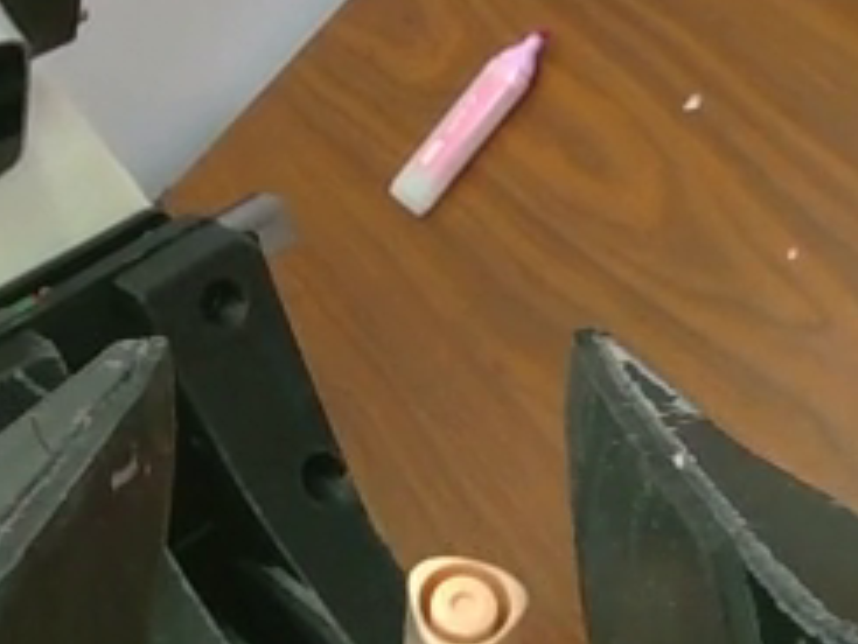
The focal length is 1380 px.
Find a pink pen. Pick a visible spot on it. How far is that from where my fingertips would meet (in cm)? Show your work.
Where the fingertips would meet: pixel (361, 365), depth ≈ 14.9 cm
Pink pen: pixel (481, 106), depth ≈ 62.6 cm
Ahead = object depth - fingertip depth = 62.6 - 14.9 = 47.7 cm
Right of the fingertips ≈ 5.0 cm
Down from the fingertips ≈ -6.0 cm
Total distance = sqrt(ahead^2 + right^2 + down^2) = sqrt(47.7^2 + 5.0^2 + (-6.0)^2) = 48.3 cm
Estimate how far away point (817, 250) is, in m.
0.507
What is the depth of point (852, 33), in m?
0.542
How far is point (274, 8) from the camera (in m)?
0.761
